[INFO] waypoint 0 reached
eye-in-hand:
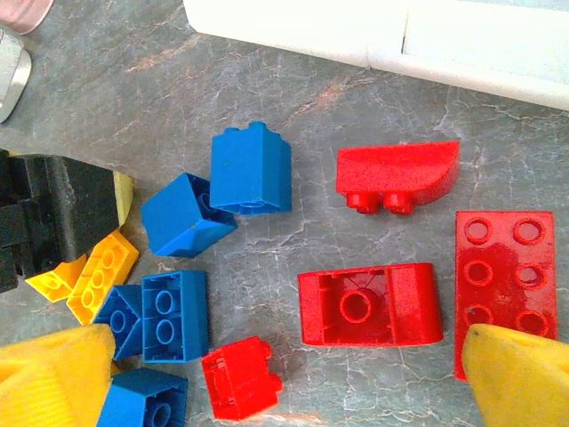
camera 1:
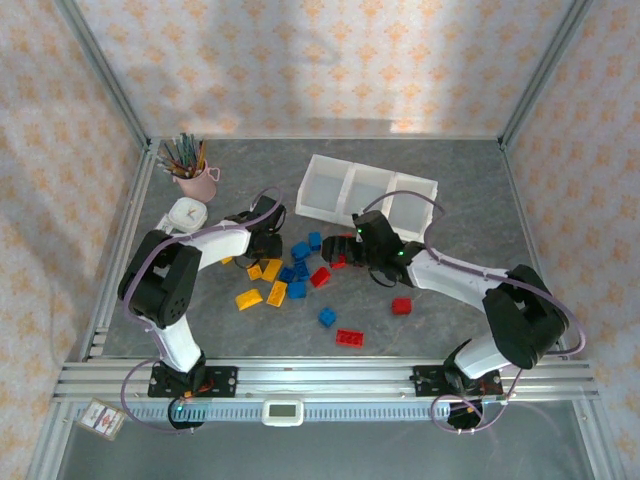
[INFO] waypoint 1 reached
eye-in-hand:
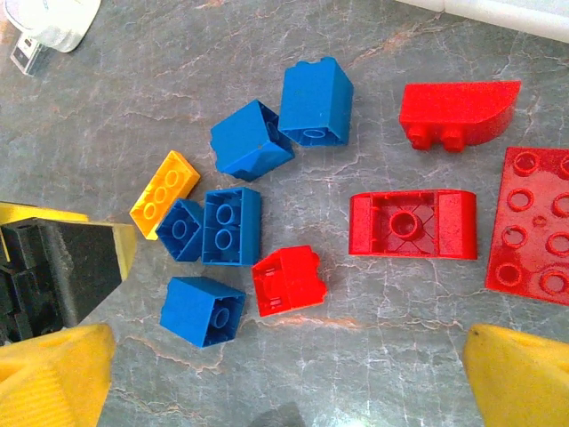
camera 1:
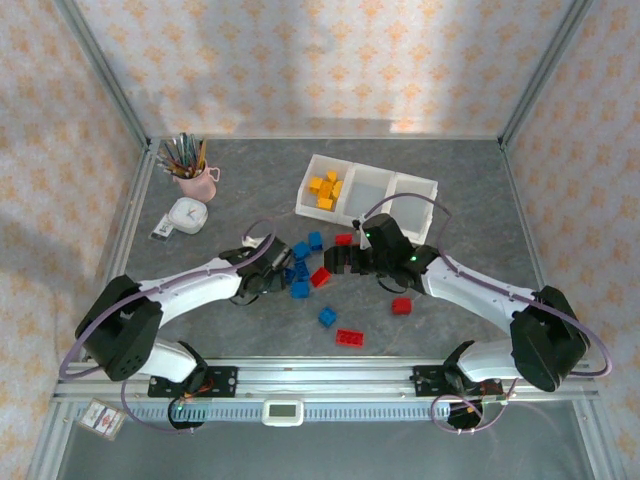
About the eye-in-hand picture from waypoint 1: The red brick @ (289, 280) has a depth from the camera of eighteen centimetres.
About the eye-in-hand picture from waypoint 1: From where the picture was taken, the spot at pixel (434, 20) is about twenty centimetres away.
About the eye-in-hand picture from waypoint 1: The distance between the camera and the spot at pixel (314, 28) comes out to twenty-four centimetres.
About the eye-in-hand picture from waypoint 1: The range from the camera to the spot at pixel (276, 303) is twenty centimetres.
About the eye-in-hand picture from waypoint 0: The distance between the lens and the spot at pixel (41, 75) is thirty-five centimetres.
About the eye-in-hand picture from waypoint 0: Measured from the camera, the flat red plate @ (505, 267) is thirteen centimetres away.
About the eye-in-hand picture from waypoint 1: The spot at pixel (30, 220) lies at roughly eighteen centimetres from the camera.
